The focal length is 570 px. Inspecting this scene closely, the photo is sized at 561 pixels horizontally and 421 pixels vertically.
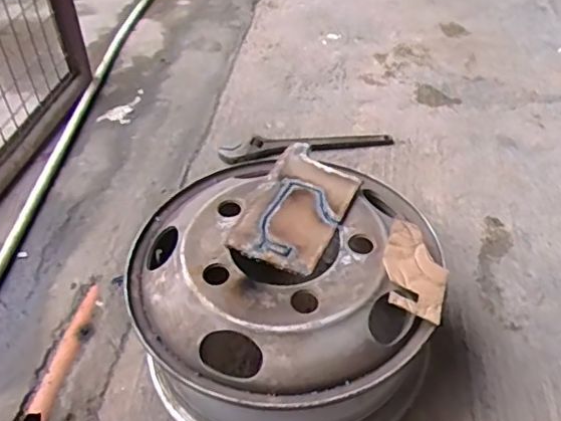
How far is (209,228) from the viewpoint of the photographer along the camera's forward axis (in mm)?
796

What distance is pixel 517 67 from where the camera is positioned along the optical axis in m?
1.544

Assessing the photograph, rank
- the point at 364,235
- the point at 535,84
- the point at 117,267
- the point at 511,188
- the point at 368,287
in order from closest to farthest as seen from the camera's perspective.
the point at 368,287 → the point at 364,235 → the point at 117,267 → the point at 511,188 → the point at 535,84

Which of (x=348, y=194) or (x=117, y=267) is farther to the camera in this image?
(x=117, y=267)

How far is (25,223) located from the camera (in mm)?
1121

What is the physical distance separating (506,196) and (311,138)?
0.436m

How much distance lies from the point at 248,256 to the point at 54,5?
866 mm

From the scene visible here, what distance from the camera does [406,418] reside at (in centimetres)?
78.5

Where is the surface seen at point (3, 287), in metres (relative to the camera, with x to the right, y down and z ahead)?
(-0.475, 0.132, 0.992)

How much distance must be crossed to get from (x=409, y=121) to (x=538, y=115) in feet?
1.049

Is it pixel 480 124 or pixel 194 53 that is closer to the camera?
pixel 480 124

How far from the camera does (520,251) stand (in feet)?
3.439

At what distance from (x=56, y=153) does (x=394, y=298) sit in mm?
897

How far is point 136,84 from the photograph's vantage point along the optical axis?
151.8cm

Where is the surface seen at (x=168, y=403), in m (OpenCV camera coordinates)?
(-0.161, 0.276, 0.823)

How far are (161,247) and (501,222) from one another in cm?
66.3

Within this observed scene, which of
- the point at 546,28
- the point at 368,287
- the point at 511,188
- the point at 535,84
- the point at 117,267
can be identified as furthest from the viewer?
the point at 546,28

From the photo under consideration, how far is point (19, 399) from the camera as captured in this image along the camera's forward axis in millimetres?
831

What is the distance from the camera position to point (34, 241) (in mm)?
1084

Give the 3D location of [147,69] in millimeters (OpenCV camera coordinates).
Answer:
(-365, -385, 1570)

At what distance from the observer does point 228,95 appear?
1.464m

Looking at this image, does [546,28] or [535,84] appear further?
[546,28]

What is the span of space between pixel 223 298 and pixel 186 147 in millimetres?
650
